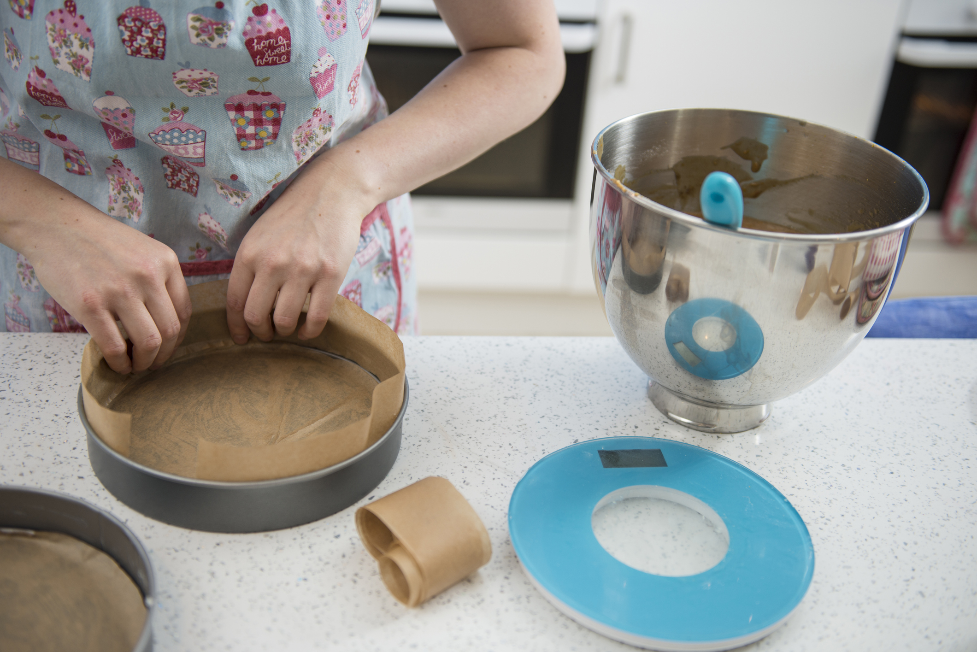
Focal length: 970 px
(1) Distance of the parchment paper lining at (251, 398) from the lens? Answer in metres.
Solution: 0.669 m
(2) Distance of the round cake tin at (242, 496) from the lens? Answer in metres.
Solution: 0.566 m
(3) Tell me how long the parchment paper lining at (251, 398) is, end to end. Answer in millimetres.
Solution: 214 mm
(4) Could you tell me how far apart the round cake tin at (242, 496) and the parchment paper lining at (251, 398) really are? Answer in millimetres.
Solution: 116 mm
